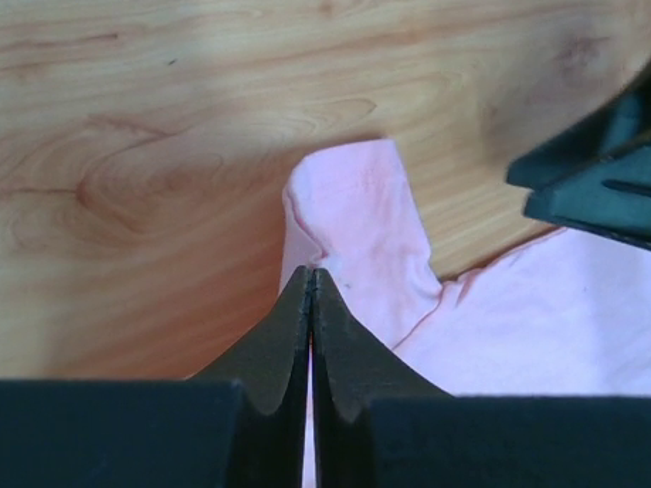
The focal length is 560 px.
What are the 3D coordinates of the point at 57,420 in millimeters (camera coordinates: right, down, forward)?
(-16, 10, 32)

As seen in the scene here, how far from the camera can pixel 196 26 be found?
0.768 feet

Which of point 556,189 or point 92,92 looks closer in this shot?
point 92,92

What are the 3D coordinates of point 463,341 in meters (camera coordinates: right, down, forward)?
(0.082, 0.058, 0.336)

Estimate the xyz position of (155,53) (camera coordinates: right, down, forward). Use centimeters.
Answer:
(-7.2, -8.0, 22.7)

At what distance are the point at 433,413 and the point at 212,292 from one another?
0.748ft

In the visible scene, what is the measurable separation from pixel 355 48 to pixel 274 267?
11.7 cm

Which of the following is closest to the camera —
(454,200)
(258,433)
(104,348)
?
(258,433)

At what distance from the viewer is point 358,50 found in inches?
10.87

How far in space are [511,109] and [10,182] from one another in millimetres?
273

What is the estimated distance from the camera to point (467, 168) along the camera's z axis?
323mm

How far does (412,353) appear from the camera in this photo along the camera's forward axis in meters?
0.318

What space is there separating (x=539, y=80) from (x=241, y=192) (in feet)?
0.696

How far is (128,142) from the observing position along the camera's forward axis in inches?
8.91

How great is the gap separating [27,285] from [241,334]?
0.312ft

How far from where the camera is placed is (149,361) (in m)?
0.243

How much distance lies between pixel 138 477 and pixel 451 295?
309 mm

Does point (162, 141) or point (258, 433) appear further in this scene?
point (162, 141)

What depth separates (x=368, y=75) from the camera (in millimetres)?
281

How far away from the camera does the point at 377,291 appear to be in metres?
0.298

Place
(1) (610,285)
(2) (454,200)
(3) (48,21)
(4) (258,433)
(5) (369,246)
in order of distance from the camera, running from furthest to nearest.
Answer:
(1) (610,285) > (2) (454,200) > (5) (369,246) > (3) (48,21) > (4) (258,433)

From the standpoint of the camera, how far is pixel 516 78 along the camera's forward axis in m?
0.335

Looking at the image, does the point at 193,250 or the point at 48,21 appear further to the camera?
the point at 193,250
